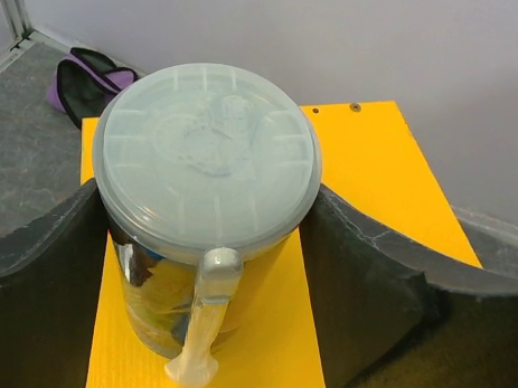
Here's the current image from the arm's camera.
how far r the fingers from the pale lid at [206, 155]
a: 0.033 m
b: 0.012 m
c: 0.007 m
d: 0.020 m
a: 0.033 m

